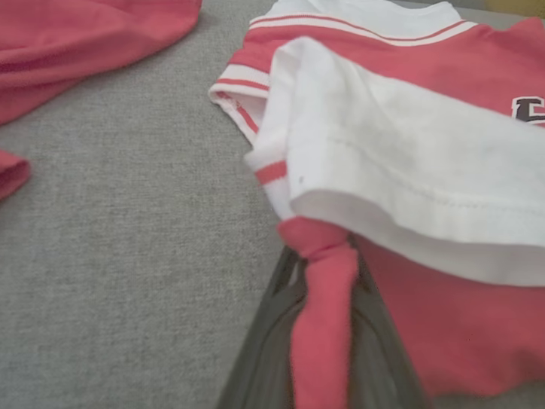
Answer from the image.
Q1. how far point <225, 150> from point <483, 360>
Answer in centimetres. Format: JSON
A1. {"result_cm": 12.3}

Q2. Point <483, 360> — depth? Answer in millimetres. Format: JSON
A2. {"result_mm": 107}

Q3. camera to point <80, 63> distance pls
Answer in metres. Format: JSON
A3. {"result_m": 0.172}

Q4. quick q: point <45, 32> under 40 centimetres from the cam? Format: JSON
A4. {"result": true}

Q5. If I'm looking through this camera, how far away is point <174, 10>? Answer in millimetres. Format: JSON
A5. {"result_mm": 214}

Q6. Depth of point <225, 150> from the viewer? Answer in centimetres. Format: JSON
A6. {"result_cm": 15.9}

